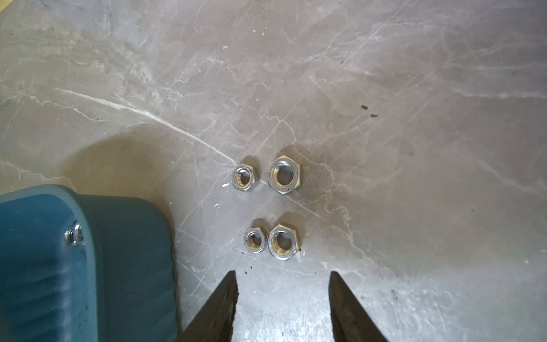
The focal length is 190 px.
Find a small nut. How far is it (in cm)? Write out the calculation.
Location: (244, 176)
Endpoints: (232, 174), (256, 181)
Size in pixels = √((256 - 232)² + (181 - 174)²) = 25 px
True size ≈ 2.1 cm
Distance = focal length × true size / size in pixels = 190 × 2.1 / 25 = 16.0 cm
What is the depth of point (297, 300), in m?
0.14
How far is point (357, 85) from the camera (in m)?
0.14
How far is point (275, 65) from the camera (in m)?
0.16
